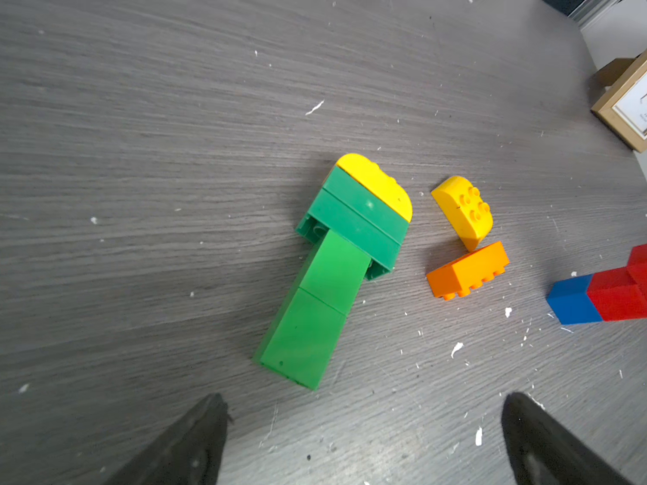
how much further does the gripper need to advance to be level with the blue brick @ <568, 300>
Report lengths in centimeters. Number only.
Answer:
17.0
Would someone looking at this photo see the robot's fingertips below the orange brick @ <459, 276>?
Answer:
Yes.
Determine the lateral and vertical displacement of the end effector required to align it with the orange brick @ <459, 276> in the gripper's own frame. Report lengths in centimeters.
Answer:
right by 7.2; down by 2.3
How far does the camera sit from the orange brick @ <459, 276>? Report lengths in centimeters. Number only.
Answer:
20.7
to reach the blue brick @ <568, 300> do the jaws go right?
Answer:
Yes.
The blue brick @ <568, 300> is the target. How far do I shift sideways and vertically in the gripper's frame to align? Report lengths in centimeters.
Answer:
right by 20.6; down by 8.3
